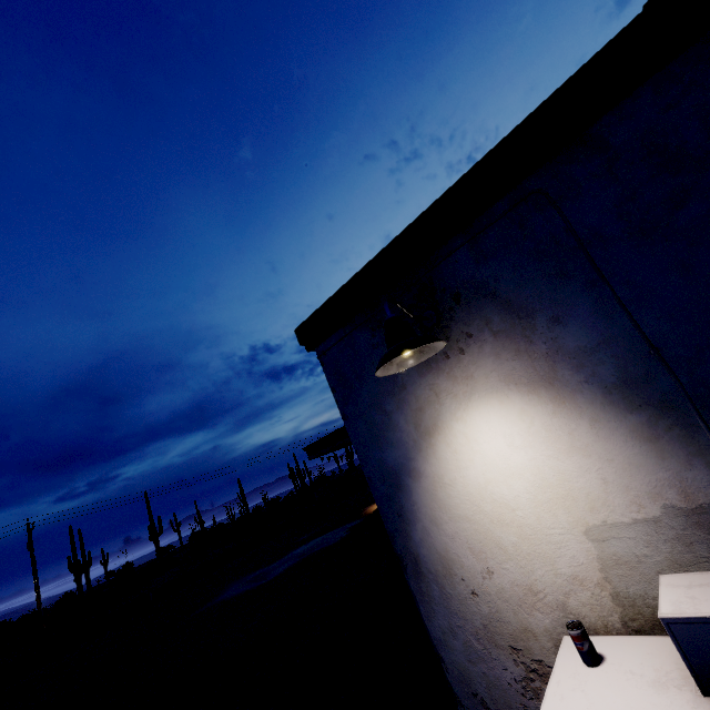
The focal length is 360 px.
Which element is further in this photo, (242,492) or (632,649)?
(242,492)

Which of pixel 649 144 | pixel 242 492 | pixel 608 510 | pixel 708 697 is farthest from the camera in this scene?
pixel 242 492

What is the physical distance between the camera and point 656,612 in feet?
6.02

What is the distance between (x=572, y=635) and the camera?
184cm

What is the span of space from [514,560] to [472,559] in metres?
0.30

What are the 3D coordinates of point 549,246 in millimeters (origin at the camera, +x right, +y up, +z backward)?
(1134, 630, -2068)

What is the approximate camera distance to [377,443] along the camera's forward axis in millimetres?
2975

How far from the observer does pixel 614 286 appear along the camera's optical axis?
1.88 meters

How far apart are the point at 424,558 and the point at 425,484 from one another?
588 millimetres

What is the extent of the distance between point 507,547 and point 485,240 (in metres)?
2.01

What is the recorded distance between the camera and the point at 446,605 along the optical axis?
2629 mm

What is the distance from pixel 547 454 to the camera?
2.13 m

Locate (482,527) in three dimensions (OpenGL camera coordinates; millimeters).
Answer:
(867, -1177, -2422)

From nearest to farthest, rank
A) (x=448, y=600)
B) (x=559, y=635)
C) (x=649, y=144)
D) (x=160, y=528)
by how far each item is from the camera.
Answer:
1. (x=649, y=144)
2. (x=559, y=635)
3. (x=448, y=600)
4. (x=160, y=528)

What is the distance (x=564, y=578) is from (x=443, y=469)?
91cm

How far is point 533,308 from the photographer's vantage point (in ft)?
7.03

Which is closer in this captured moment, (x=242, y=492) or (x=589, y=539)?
(x=589, y=539)

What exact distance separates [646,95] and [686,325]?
115cm

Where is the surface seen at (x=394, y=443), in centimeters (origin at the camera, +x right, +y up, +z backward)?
(32, -71, -286)

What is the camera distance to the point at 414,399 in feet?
8.93

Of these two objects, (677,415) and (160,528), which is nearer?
(677,415)

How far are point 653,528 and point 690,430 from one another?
21.4 inches

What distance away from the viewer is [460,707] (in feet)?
8.52
